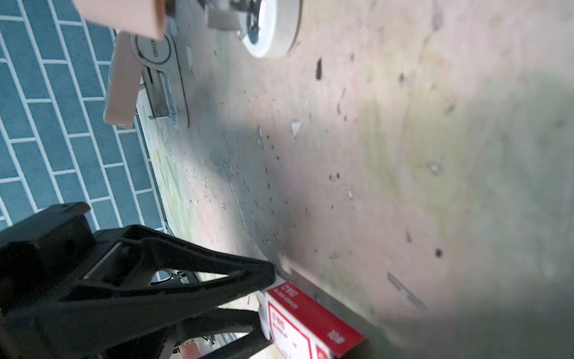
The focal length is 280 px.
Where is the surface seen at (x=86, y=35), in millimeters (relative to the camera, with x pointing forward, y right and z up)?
(653, -382, 254)

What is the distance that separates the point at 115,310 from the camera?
0.096m

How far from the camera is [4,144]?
1.991ft

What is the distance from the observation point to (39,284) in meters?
0.111

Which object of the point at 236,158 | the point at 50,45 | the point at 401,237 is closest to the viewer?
the point at 401,237

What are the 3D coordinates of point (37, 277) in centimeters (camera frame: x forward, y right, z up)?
(11.4, -9.0, -3.5)

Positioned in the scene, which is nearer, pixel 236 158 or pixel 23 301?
pixel 23 301

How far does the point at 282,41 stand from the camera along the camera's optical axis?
0.087 meters

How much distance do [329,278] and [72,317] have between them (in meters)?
0.081

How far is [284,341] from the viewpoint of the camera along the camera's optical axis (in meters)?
0.108

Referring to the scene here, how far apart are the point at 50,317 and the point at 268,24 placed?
102 mm

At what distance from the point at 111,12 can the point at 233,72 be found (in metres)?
0.065

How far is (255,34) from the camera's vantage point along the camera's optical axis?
9.2cm

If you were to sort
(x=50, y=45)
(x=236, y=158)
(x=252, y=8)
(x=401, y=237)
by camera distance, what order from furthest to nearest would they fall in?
(x=50, y=45) → (x=236, y=158) → (x=252, y=8) → (x=401, y=237)

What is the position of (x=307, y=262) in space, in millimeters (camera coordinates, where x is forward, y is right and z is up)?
(107, 9, -31)

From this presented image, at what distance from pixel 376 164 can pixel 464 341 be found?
4.1 cm

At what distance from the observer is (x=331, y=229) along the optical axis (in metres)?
0.088

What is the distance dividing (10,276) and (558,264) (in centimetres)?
15.2

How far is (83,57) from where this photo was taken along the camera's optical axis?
65.3cm

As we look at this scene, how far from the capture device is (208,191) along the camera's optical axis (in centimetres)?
23.5

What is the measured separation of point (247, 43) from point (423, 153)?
0.222ft

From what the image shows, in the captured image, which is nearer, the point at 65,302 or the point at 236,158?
the point at 65,302

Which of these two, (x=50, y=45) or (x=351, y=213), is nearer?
(x=351, y=213)
